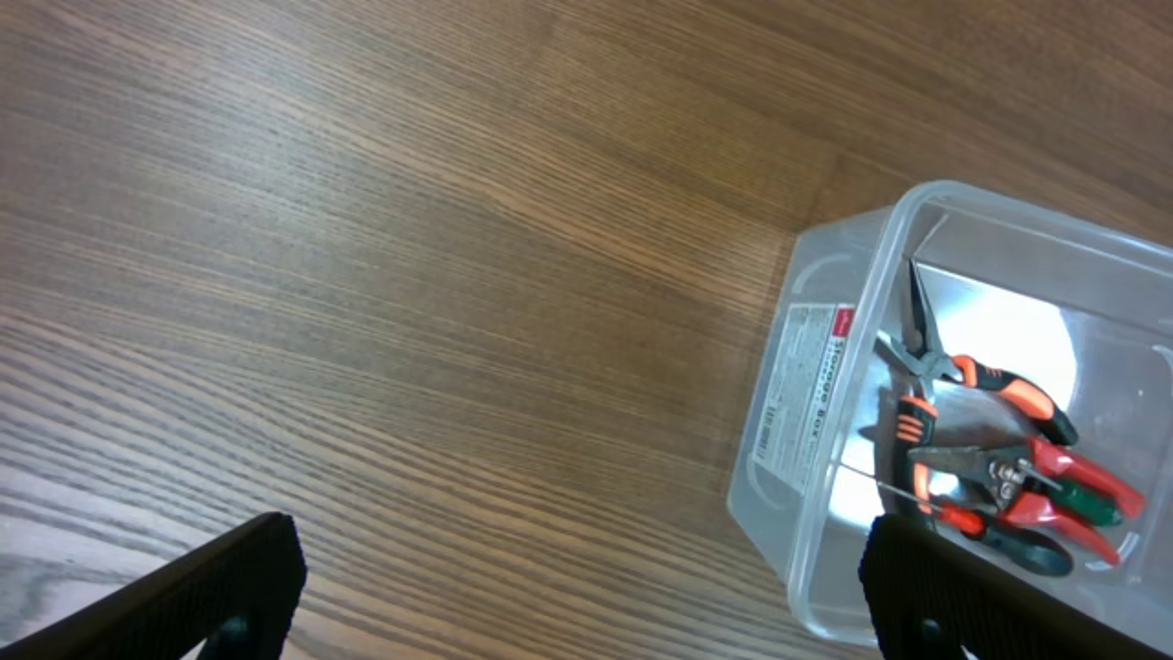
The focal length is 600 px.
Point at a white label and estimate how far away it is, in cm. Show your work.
Pixel: (816, 329)
Opposite edges: (778, 476), (822, 305)
Size in pixels = √((822 − 778)² + (476 − 305)²) = 177 px
True size ≈ 7.8 cm
Distance from the camera = focal length × true size ÷ size in pixels = 600 × 7.8 ÷ 177 = 26.4 cm
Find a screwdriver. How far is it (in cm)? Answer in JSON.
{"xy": [1036, 552], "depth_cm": 33.6}
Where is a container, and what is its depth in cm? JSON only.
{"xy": [1049, 286], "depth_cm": 34.6}
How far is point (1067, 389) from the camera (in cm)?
35.4
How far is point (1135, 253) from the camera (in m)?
0.241
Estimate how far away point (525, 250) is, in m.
0.298
